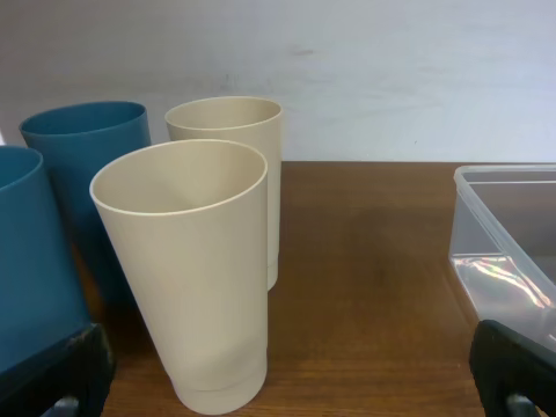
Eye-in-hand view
How far is point column 15, row 284 to point column 258, row 185 in cm?

15 cm

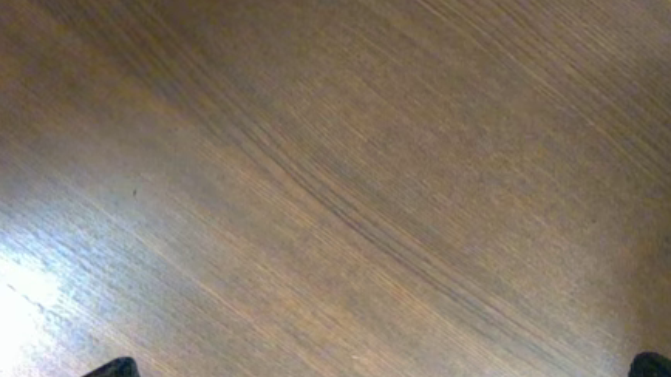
How far is point column 580, row 345 to point column 381, row 362 in cm?

15 cm

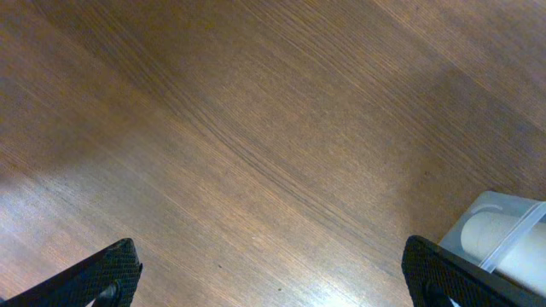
How far is point column 298, row 61 to point column 202, row 132 in cm?

16 cm

